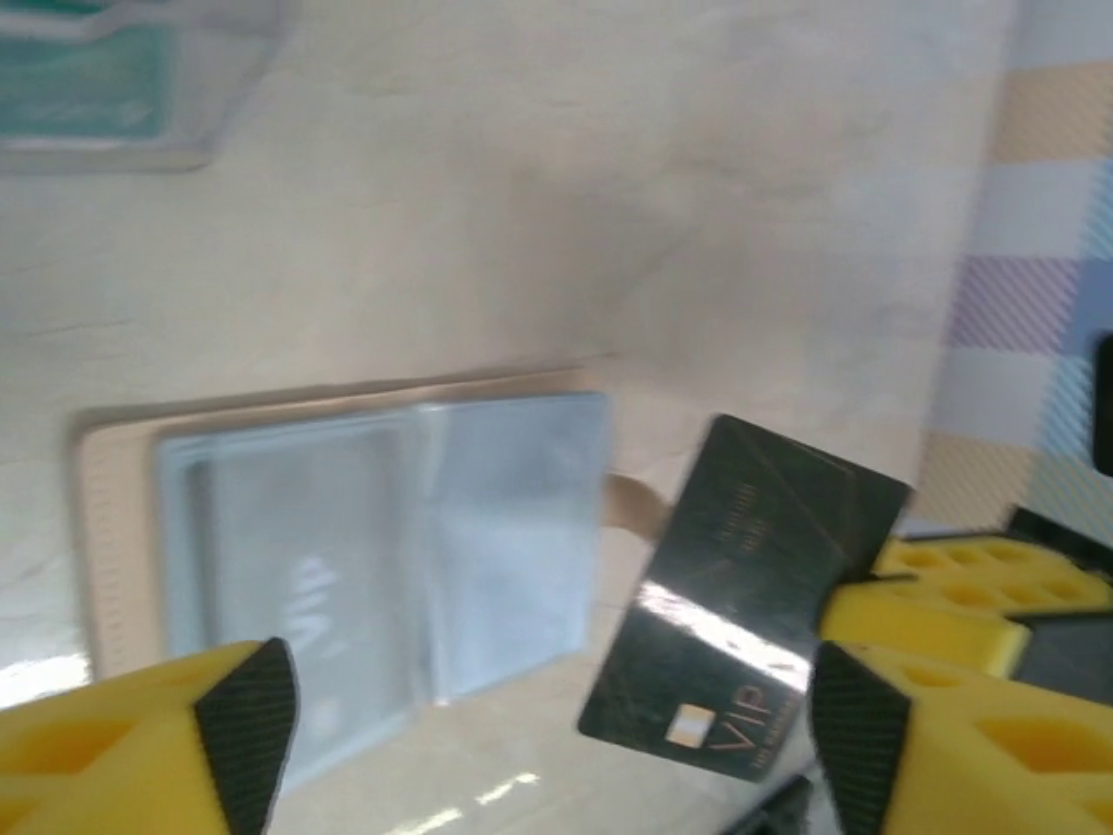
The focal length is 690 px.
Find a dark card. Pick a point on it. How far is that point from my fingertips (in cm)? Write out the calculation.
Where the fingertips would meet: pixel (552, 678), depth ~ 9.3 cm
Dark card: pixel (778, 521), depth ~ 16.0 cm
Forward = object depth - fingertip depth = 16.0 - 9.3 = 6.7 cm
Right of the fingertips ~ 5.4 cm
Down from the fingertips ~ -1.1 cm
Distance = sqrt(forward**2 + right**2 + down**2) = sqrt(6.7**2 + 5.4**2 + (-1.1)**2) = 8.7 cm
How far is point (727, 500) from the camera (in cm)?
15.9
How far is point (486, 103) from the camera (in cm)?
19.2
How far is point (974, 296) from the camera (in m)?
0.657
